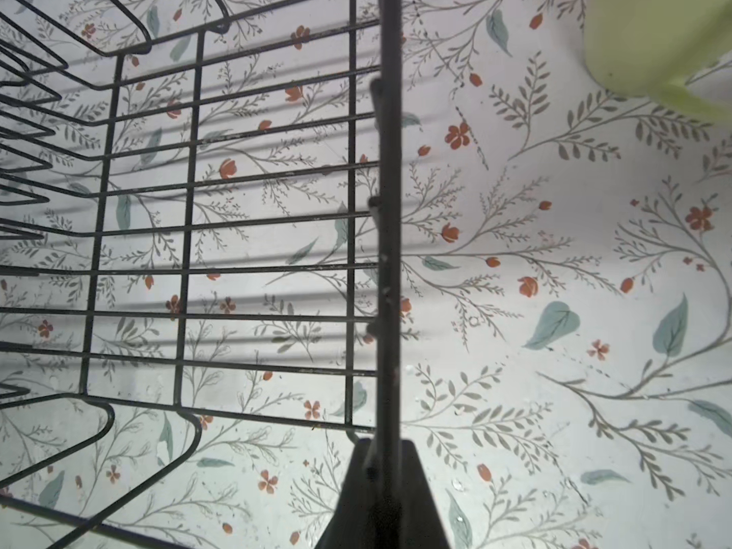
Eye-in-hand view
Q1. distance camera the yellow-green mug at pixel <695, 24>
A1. 4.9in

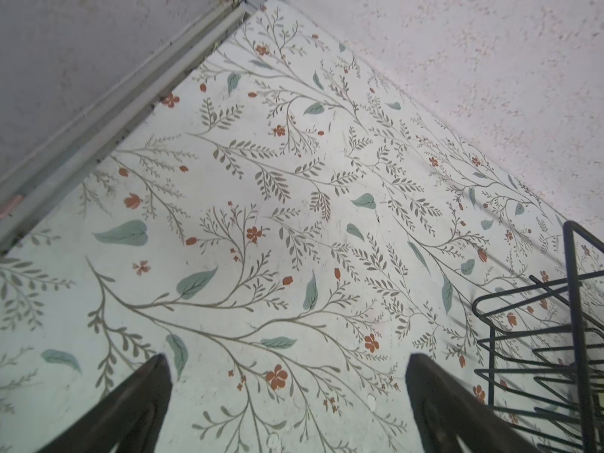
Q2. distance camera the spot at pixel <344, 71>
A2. 13.1in

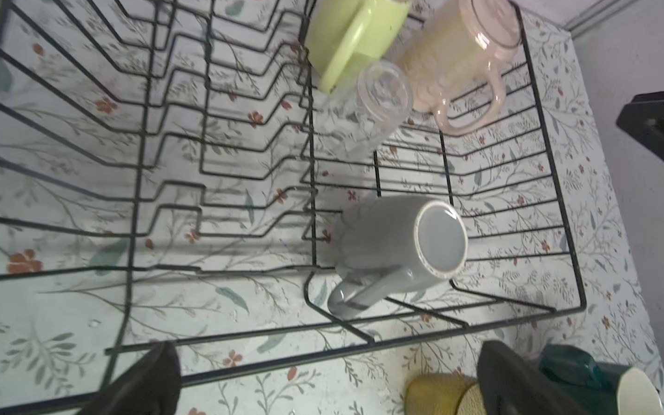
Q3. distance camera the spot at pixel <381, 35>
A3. 10.6in

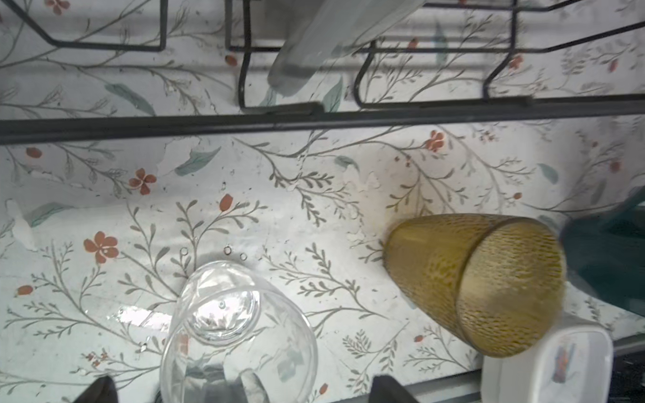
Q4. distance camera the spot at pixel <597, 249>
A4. 11.7in

